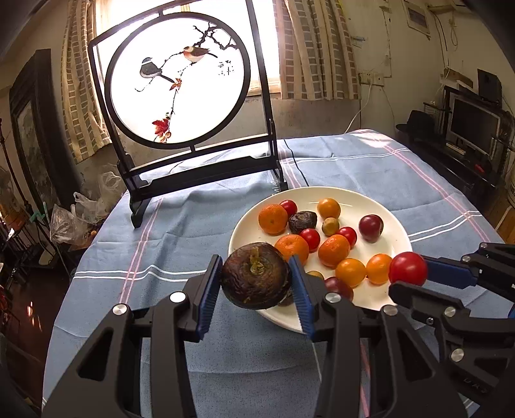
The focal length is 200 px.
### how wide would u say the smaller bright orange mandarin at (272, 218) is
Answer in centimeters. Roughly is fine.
Probably around 4 cm.

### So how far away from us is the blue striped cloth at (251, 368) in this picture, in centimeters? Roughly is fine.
About 16 cm.

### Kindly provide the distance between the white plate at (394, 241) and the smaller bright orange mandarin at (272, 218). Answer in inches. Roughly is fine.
My estimate is 7 in.

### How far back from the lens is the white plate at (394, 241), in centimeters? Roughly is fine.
It's roughly 24 cm from the lens.

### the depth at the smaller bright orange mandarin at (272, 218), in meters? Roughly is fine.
About 0.29 m from the camera.

